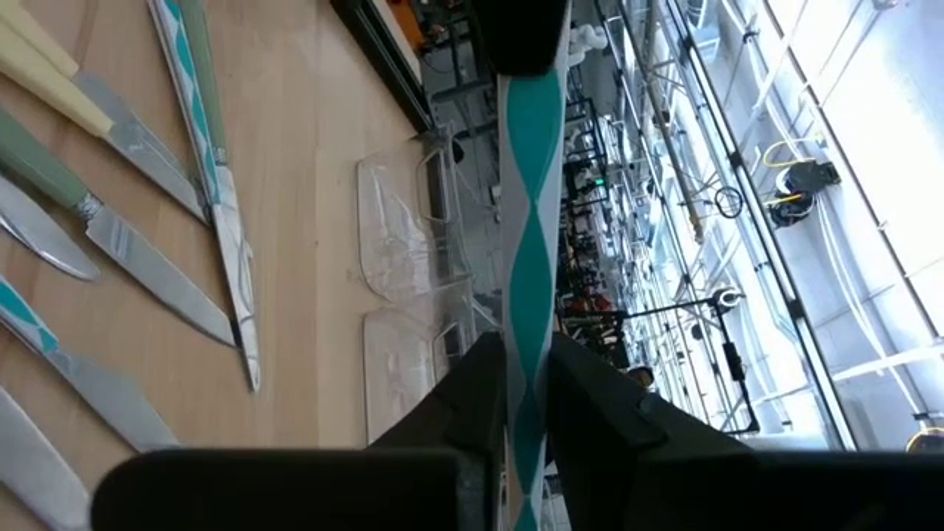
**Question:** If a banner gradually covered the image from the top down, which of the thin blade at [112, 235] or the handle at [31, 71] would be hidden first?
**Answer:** The handle.

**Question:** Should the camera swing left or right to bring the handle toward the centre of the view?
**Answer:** Left.

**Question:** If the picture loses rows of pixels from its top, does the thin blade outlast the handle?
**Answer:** Yes.

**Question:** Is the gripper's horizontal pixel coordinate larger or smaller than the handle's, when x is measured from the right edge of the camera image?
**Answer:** Smaller.

